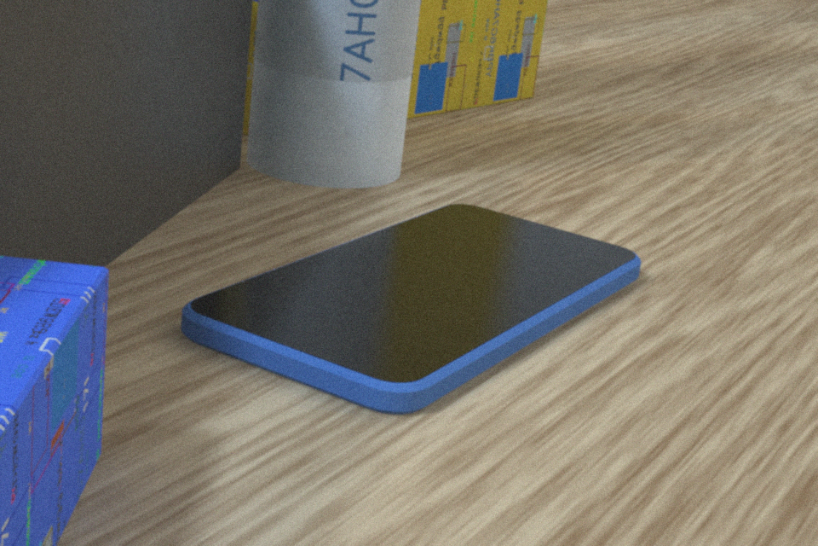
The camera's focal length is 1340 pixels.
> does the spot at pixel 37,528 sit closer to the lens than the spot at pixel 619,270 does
yes
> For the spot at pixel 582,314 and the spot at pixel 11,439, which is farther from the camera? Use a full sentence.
Of the spot at pixel 582,314 and the spot at pixel 11,439, the more remote from the camera is the spot at pixel 582,314.
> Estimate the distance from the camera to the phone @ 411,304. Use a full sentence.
The range from the camera to the phone @ 411,304 is 36.5 cm.
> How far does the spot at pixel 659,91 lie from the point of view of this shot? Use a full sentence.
The camera is separated from the spot at pixel 659,91 by 75.1 cm.
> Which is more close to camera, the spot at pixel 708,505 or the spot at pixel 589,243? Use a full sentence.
When the spot at pixel 708,505 and the spot at pixel 589,243 are compared by distance to the camera, the closer is the spot at pixel 708,505.
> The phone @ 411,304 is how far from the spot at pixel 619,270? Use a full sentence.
The phone @ 411,304 lies at a distance from the spot at pixel 619,270 of about 8.3 cm.
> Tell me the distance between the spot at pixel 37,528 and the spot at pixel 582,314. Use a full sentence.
The Euclidean distance from the spot at pixel 37,528 to the spot at pixel 582,314 measures 20.6 cm.
